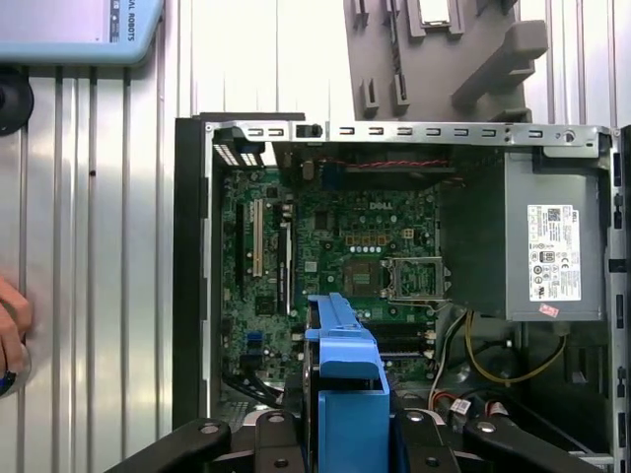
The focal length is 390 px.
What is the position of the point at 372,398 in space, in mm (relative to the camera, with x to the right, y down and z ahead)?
(18, 47, 117)

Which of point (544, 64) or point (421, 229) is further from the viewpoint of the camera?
point (544, 64)

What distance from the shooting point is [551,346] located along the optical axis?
0.401 meters

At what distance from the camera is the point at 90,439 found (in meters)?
0.447

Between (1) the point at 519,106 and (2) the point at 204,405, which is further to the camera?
(1) the point at 519,106

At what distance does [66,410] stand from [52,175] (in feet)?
0.904

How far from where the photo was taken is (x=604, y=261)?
30.8 centimetres

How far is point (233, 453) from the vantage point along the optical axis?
102 millimetres

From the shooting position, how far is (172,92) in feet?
1.534

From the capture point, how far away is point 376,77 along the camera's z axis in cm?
46.7

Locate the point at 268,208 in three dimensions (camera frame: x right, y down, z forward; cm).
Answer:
(-5.1, -3.8, 44.5)

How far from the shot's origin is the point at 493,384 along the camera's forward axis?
1.437 feet

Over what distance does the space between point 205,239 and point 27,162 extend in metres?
0.324

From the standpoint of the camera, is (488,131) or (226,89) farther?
(226,89)

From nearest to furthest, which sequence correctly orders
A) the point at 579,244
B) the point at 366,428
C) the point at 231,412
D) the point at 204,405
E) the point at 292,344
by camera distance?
the point at 366,428 < the point at 204,405 < the point at 579,244 < the point at 231,412 < the point at 292,344

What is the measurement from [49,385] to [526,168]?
547mm

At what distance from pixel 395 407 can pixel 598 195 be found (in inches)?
11.61

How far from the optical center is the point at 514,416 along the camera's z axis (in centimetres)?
39.5

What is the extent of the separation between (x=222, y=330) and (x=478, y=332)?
29.8 cm

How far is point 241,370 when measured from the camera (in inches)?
16.57

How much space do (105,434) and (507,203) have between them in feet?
1.609

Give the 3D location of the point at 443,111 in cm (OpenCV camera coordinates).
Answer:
(15.5, -15.7, 46.7)

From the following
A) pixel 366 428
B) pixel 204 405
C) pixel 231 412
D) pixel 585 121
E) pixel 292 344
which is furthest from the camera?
pixel 585 121
